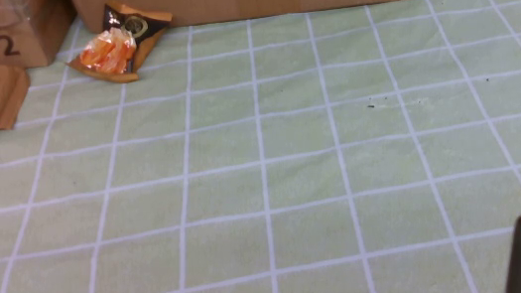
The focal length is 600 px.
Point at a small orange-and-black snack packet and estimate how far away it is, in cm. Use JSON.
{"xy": [113, 57], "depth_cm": 44.9}
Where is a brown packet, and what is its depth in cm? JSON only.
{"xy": [144, 27], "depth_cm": 46.0}
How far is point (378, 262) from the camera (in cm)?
31.2
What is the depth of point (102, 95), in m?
0.442
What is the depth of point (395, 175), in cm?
35.4
